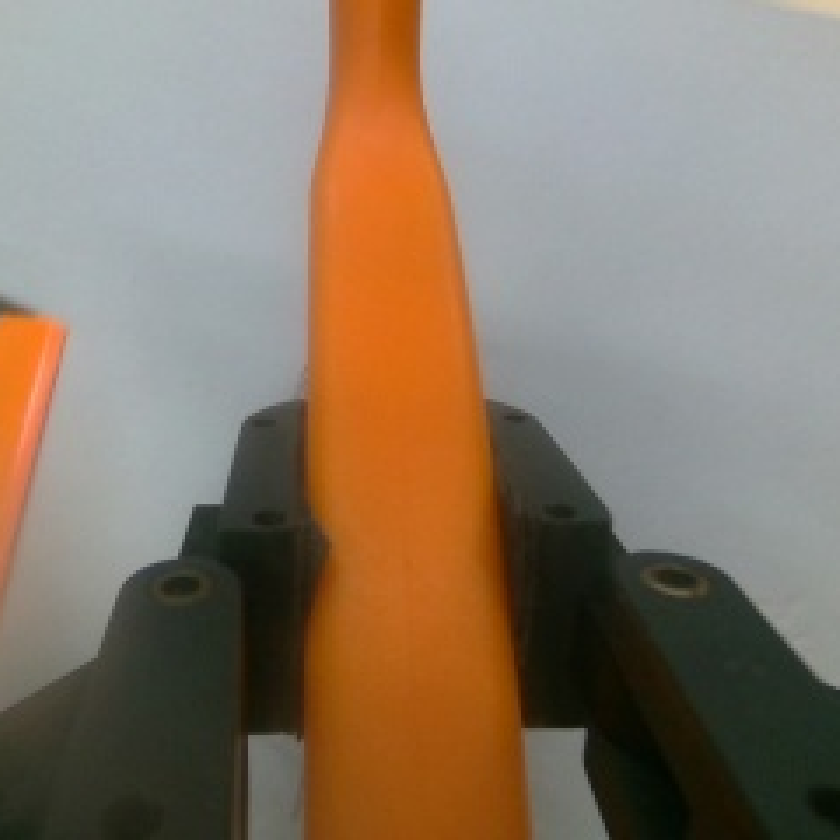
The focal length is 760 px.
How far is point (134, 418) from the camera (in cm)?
18.5
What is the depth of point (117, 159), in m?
0.244
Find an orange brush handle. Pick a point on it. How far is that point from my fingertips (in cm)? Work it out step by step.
Where the fingertips would meet: pixel (377, 463), depth ≈ 11.2 cm
Orange brush handle: pixel (414, 691), depth ≈ 7.5 cm
Forward = object depth - fingertip depth = 7.5 - 11.2 = -3.7 cm
Right of the fingertips ≈ 0.1 cm
Down from the fingertips ≈ 2.0 cm
Total distance = √(forward² + right² + down²) = √((-3.7)² + 0.1² + 2.0²) = 4.2 cm
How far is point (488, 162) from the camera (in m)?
0.235
